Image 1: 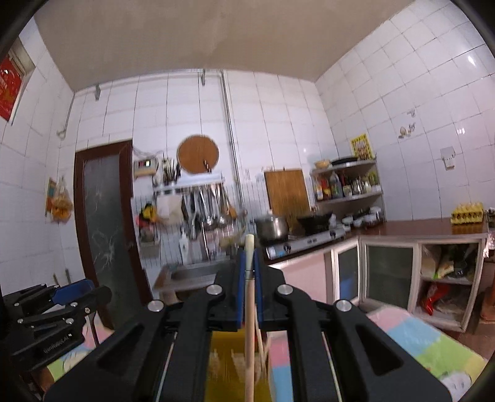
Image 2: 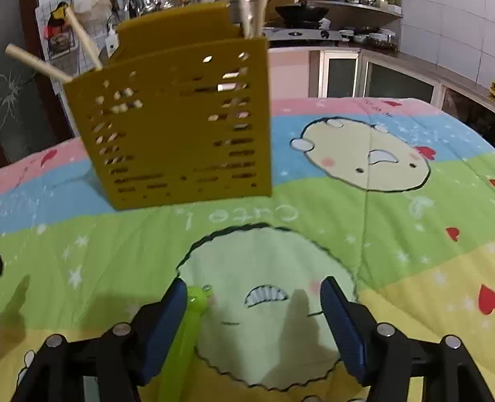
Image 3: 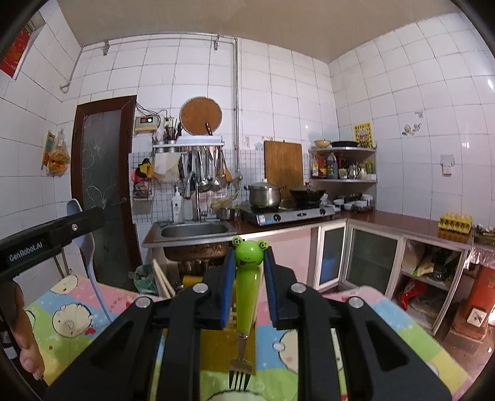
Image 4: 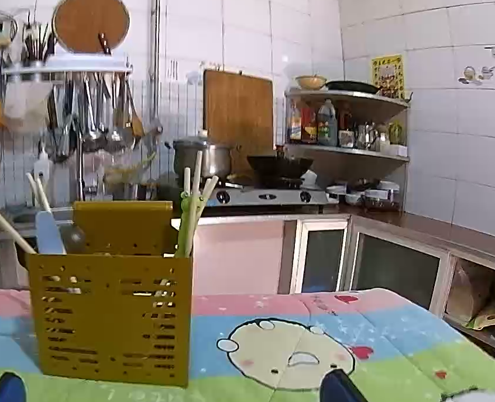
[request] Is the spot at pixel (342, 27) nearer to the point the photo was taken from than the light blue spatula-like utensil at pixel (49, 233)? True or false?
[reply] false
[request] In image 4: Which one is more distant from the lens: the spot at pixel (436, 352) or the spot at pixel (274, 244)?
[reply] The spot at pixel (274, 244), by depth.
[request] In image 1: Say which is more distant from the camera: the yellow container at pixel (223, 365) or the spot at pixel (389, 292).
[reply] I'd go with the spot at pixel (389, 292).
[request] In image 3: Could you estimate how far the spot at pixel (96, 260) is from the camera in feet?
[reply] Estimated at 4.3 feet.
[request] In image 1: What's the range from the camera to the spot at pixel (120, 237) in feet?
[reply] That's 4.4 feet.
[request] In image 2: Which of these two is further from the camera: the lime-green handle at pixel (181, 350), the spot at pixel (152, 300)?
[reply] The spot at pixel (152, 300) is further away.
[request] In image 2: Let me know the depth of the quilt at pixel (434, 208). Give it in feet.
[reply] Estimated at 0.6 feet.
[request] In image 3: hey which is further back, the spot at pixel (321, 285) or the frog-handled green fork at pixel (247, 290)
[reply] The more distant is the spot at pixel (321, 285).
